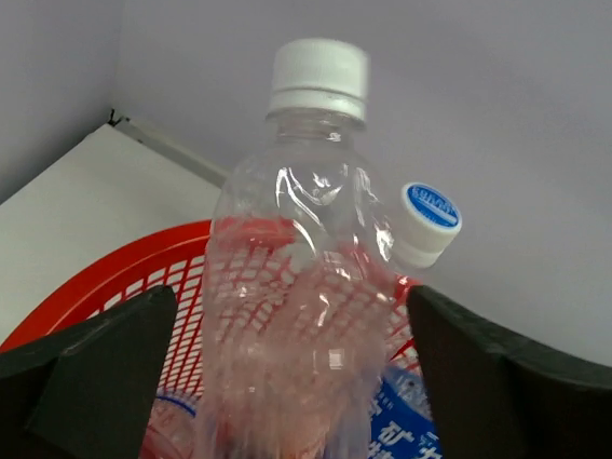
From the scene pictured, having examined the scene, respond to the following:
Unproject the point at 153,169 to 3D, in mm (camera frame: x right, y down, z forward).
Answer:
(-184, -73, 513)

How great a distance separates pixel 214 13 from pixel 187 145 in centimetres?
17.4

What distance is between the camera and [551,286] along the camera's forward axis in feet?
1.763

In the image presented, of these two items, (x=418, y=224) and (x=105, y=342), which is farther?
(x=418, y=224)

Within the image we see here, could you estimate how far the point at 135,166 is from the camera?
503 mm

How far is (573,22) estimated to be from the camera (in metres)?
0.361

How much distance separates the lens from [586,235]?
0.480 metres

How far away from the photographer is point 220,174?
1.852ft

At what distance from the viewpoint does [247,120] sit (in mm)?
510

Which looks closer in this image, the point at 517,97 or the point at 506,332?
the point at 506,332

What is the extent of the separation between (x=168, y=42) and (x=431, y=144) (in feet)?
1.022

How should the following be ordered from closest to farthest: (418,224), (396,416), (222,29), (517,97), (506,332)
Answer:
1. (506,332)
2. (418,224)
3. (396,416)
4. (517,97)
5. (222,29)

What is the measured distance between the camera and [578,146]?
42.2cm

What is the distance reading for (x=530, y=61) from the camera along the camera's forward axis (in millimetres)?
387

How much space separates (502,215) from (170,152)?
0.420 m

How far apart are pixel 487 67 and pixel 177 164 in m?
0.366

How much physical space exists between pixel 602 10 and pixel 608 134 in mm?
115

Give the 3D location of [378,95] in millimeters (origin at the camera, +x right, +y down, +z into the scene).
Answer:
(76, -140, 447)

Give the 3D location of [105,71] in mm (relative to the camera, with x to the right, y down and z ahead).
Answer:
(-238, -186, 503)

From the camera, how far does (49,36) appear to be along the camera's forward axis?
0.385 metres

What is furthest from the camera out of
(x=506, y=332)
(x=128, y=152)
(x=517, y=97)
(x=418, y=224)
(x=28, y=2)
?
(x=128, y=152)

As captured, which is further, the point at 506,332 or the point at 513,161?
the point at 513,161

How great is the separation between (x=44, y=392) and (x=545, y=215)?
1.695 feet
